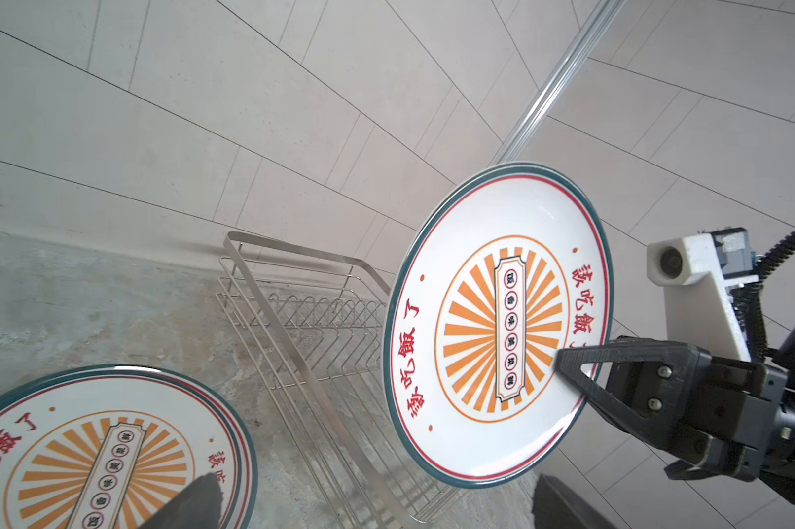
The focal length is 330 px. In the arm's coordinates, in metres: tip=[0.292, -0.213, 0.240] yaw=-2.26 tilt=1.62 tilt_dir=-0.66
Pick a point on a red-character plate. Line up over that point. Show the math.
Red-character plate: at (501, 293)
Going straight down, the gripper lands: below the picture
Offset right in the picture: about 0.064 m
Offset up in the picture: about 0.121 m
Picture right, in the arm's axes = (cos(yaw), sin(yaw)) = (cos(-2.26), sin(-2.26)) = (-0.636, -0.772)
Picture up, in the arm's axes = (-sin(yaw), cos(yaw)) = (0.772, -0.636)
Move = offset right * picture right + offset up * picture up = 0.064 * (-0.636, -0.772) + 0.121 * (0.772, -0.636) = (0.053, -0.126) m
Goal = tip + move = (0.292, -0.213) + (0.053, -0.126) = (0.345, -0.339) m
Length of the move = sqrt(0.053^2 + (-0.126)^2) = 0.137 m
Lined up already (within 0.02 m)? 0.137 >= 0.02, so no
